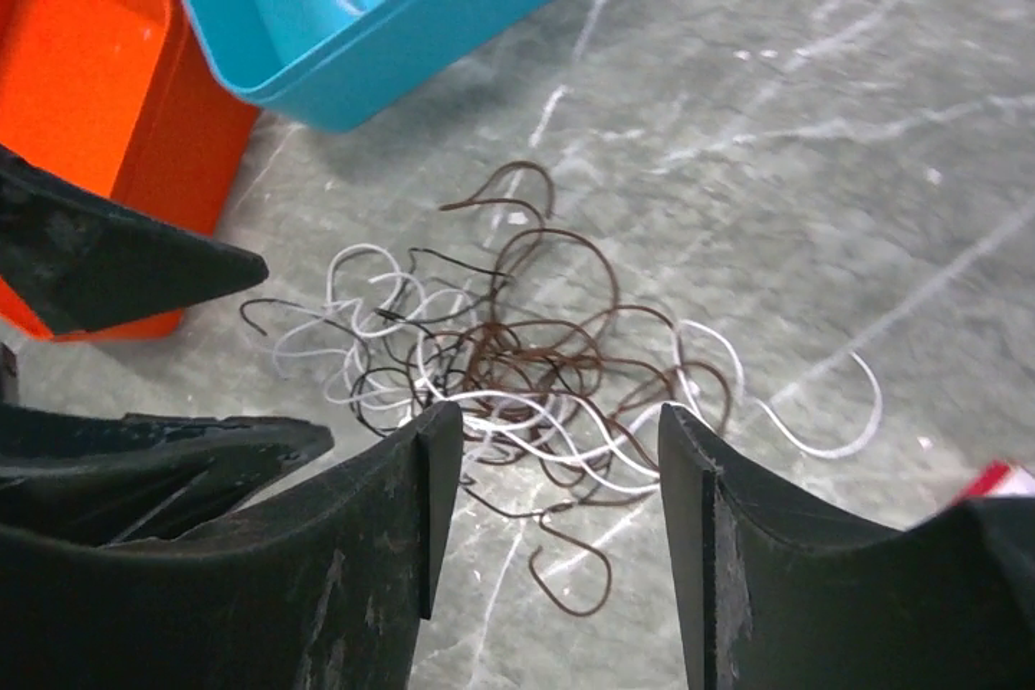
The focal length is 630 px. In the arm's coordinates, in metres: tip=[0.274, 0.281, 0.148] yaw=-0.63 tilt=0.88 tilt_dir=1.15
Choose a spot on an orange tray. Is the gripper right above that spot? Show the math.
Orange tray: pixel (91, 92)
Spot straight below the gripper: (649, 379)
Offset right in the picture ≈ -0.320 m
Offset up in the picture ≈ 0.160 m
Picture right, in the arm's axes = (cos(yaw), sin(yaw)) = (cos(-0.63), sin(-0.63)) = (0.808, -0.589)
Picture up, in the arm's axes = (-sin(yaw), cos(yaw)) = (0.589, 0.808)
Move = offset right · picture right + offset up · picture up = -0.320 · (0.808, -0.589) + 0.160 · (0.589, 0.808) = (-0.164, 0.318) m
New position = tip + move = (0.274, 0.281) + (-0.164, 0.318) = (0.110, 0.599) m
Distance to move = √((-0.164)² + 0.318²) = 0.358 m
Lined up (within 0.02 m)? 0.358 ≥ 0.02, so no
